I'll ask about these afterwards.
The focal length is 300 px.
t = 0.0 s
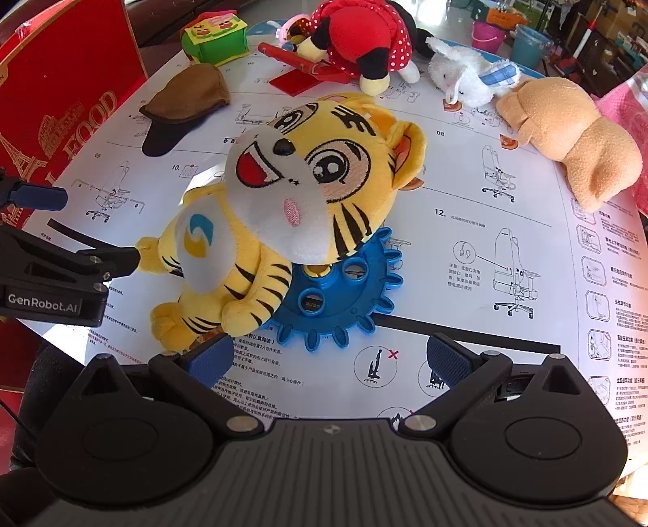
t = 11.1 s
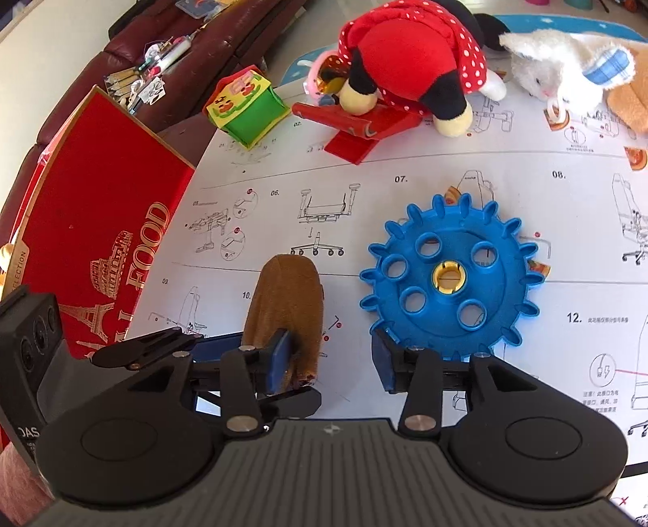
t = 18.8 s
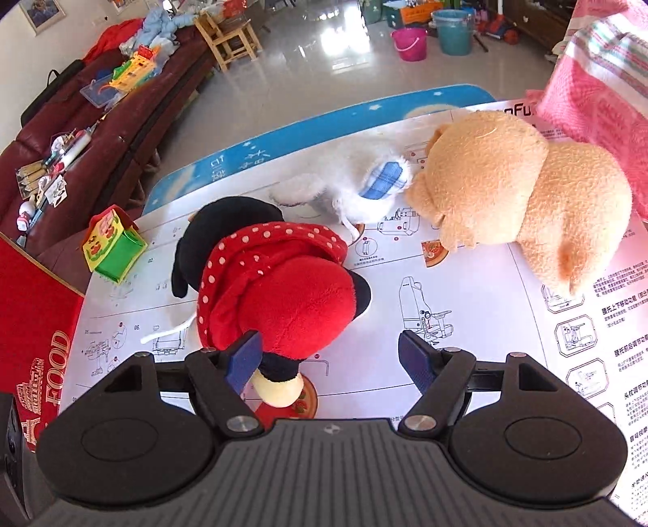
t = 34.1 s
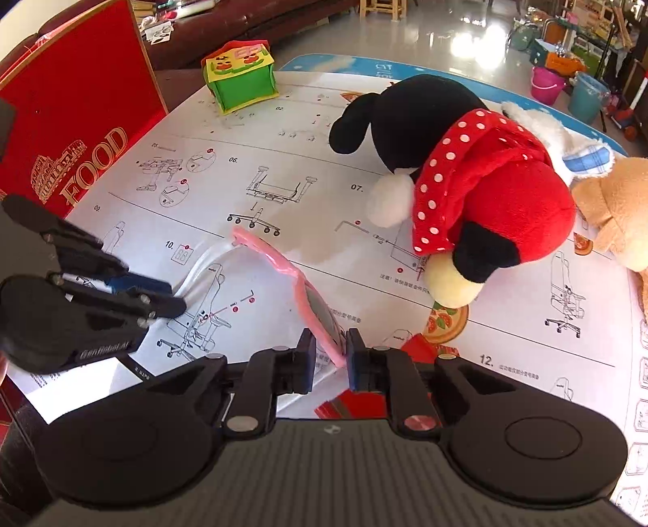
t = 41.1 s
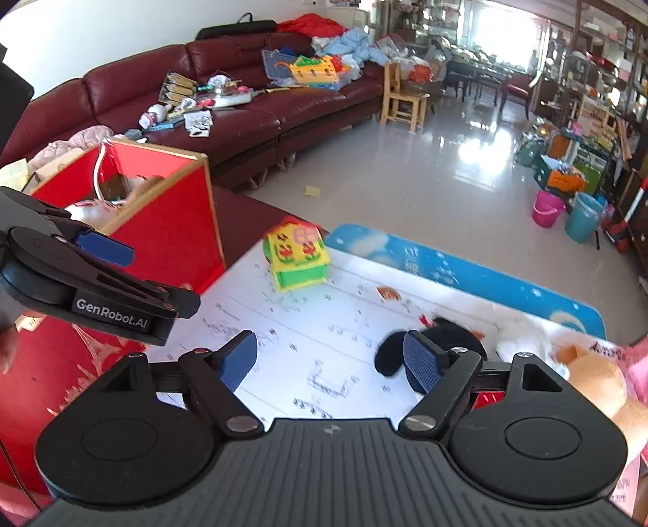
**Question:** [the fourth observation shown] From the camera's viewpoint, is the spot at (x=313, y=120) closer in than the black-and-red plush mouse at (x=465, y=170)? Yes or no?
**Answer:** no

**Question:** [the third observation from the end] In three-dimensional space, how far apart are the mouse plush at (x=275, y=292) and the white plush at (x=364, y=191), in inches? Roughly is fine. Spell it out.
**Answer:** four inches

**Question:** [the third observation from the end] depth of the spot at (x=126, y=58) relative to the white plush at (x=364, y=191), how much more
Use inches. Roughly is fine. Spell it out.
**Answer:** fifty-six inches

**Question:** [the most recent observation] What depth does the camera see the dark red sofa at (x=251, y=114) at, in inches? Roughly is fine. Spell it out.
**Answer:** fifty-four inches

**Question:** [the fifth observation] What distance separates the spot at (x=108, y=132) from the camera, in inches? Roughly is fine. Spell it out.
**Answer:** forty-three inches

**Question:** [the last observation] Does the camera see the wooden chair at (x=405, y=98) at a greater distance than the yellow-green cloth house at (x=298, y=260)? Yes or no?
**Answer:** yes

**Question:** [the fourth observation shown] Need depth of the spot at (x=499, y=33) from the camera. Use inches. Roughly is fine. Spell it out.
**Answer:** seventy-five inches

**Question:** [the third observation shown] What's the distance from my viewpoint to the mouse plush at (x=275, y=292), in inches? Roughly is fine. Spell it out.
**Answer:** seven inches

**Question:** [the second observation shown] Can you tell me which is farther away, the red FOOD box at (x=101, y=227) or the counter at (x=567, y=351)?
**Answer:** the red FOOD box

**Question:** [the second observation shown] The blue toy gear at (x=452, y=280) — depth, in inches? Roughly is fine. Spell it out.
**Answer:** seven inches

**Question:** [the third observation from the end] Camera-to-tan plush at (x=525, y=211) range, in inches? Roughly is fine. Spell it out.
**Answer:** seven inches

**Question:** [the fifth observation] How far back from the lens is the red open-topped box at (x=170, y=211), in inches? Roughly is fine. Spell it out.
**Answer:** thirteen inches

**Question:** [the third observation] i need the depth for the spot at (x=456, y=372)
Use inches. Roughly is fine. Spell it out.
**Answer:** three inches

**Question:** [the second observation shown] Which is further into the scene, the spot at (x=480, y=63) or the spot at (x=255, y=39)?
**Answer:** the spot at (x=255, y=39)

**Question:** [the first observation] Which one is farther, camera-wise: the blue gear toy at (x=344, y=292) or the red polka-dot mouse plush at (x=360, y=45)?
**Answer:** the red polka-dot mouse plush

